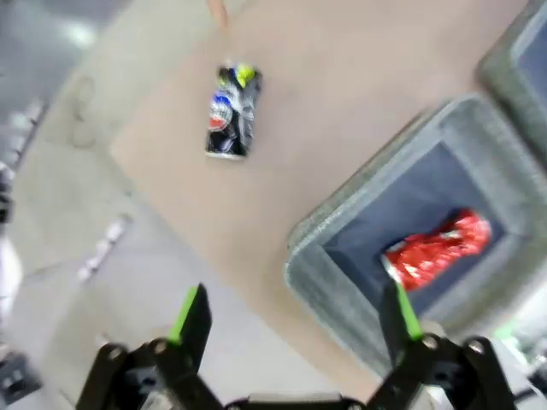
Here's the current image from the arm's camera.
the red can located at (438, 250) observed depth (inches)	12.5
point (519, 357) camera range (inches)	16.5
viewer distance to the dark can located at (233, 111) (inches)	13.3
point (425, 17) distance to camera (inches)	13.0
the red can located at (438, 250) distance from the dark can located at (233, 111) (inches)	11.0
